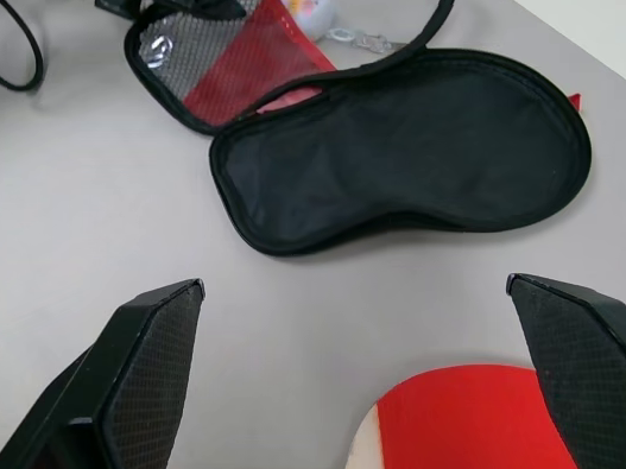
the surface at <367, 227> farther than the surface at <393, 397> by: 5.9 centimetres
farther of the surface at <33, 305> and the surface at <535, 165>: The surface at <535, 165>
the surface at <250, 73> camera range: 34.9 centimetres
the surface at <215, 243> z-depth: 28.6 centimetres
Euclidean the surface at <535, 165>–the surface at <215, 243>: 21.8 centimetres
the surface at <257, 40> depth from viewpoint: 36.1 centimetres
